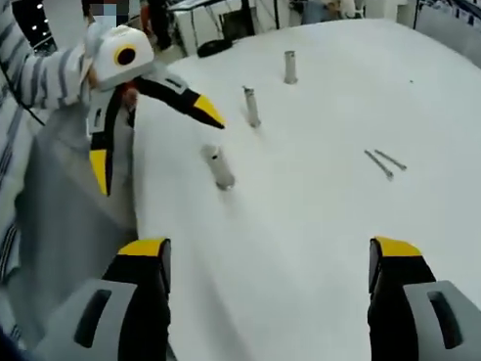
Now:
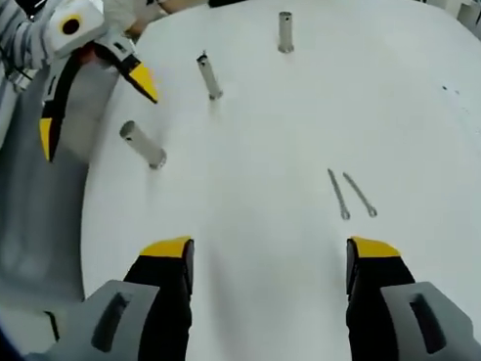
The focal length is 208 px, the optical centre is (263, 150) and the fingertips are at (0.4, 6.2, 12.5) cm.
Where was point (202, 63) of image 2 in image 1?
[250, 94]
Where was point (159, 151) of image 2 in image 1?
[228, 171]
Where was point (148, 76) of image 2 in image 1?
[211, 106]
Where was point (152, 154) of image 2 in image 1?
[224, 173]
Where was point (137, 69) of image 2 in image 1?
[199, 101]
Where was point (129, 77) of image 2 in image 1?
[191, 109]
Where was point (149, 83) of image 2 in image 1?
[214, 112]
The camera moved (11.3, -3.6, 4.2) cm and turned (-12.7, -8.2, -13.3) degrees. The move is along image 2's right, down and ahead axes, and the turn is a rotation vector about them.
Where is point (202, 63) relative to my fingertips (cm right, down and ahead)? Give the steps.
Match in image 1: (250, 94)
Lens distortion: noticeable, but triangulation still works here
Without the rotation = (250, 94) rotated by (12.7, 8.2, 13.3) degrees = (300, 42)
Disparity in x = 300 - 202 = 98 px
Pixels from centre = 300 - 263 = 37 px
Depth = (focal length × move right - pixels from centre × move ahead) / disparity = (208 × 11.3 - 37 × 4.2) / 98 = (2350.4 - 155.4) / 98 = 2195 / 98 = 22.4 cm
Right of the camera ≈ -7.2 cm
Down from the camera ≈ -10.4 cm
From the fingertips = (right, down, depth) - fingertips = (-7.2, -10.4, 22.4) - (0.4, 6.2, 12.5) = (-7.6, -16.6, 9.9) cm
Would the fingertips close on that exact spot? no
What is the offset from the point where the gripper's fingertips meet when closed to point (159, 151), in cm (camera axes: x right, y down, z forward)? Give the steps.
Match in image 1: (228, 171)
Lens distortion: too large to triangulate
Depth ≈ 21.6 cm
Right of the camera ≈ -11.8 cm
Down from the camera ≈ 0.0 cm
From the fingertips = (right, down, depth) - fingertips = (-11.8, 0.0, 21.6) - (0.4, 6.2, 12.5) = (-12.2, -6.2, 9.1) cm
Would the fingertips close on that exact spot? no
